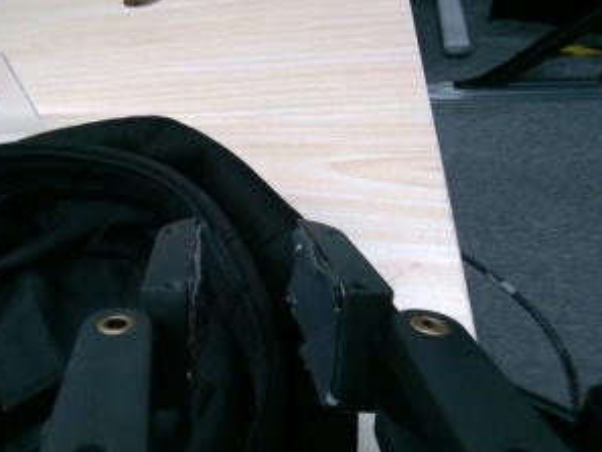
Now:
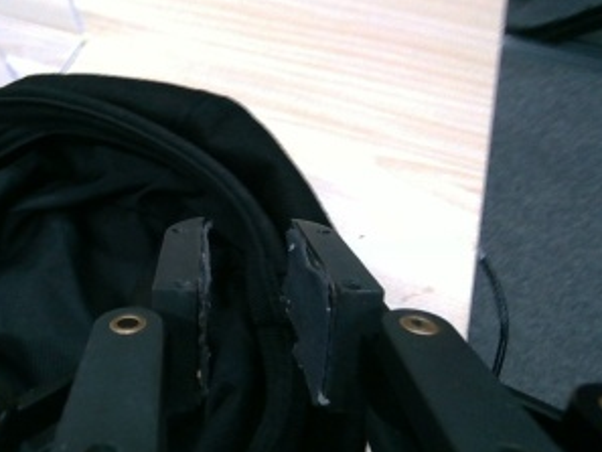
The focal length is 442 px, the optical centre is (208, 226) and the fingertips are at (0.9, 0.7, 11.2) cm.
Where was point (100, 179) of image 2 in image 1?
[62, 225]
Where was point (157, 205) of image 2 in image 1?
[122, 242]
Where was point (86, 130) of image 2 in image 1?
[40, 182]
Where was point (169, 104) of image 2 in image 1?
[106, 132]
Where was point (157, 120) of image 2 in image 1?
[96, 142]
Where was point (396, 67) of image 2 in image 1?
[331, 92]
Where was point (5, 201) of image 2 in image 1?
out of view
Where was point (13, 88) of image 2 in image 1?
out of view
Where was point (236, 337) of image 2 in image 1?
[214, 335]
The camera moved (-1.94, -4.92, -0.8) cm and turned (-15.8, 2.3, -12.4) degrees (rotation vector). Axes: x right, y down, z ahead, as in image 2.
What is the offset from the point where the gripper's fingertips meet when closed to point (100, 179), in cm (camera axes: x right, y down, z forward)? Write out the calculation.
Same point in image 1: (62, 225)
Lens distortion: small
Without the rotation = (62, 225) rotated by (15.8, -2.3, 12.4) degrees = (52, 64)
Parallax in y = 64 - 179 = -115 px
Pixels from centre = 64 - 226 = -162 px
Depth = (focal length · move down - pixels from centre · move ahead) / parallax = (442 · (-4.92) - (-162) · (-0.8)) / (-115) = (-2174.64 - 129.6) / (-115) = -2304.24 / (-115) = 20.0 cm
Right of the camera = (x - centre x) · depth / focal length = (100 - 208) · 20.0 / 442 = -4.9 cm
Down from the camera = (y - centre y) · depth / focal length = (179 - 226) · 20.0 / 442 = -2.1 cm
From the fingertips = (right, down, depth) - fingertips = (-4.9, -2.1, 20.0) - (0.9, 0.7, 11.2) = (-5.8, -2.8, 8.8) cm
If I closed now, would that point be between the fingertips? no
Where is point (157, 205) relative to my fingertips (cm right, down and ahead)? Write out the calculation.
Same point in image 1: (122, 242)
Lens distortion: small
Without the rotation = (122, 242) rotated by (15.8, -2.3, 12.4) degrees = (112, 97)
Parallax in y = 97 - 205 = -108 px
Pixels from centre = 97 - 226 = -129 px
Depth = (focal length · move down - pixels from centre · move ahead) / parallax = (442 · (-4.92) - (-129) · (-0.8)) / (-108) = (-2174.64 - 103.2) / (-108) = -2277.84 / (-108) = 21.1 cm
Right of the camera = (x - centre x) · depth / focal length = (157 - 208) · 21.1 / 442 = -2.4 cm
Down from the camera = (y - centre y) · depth / focal length = (205 - 226) · 21.1 / 442 = -1.0 cm
From the fingertips = (right, down, depth) - fingertips = (-2.4, -1.0, 21.1) - (0.9, 0.7, 11.2) = (-3.3, -1.7, 9.9) cm
If I closed now, would that point be between the fingertips? no
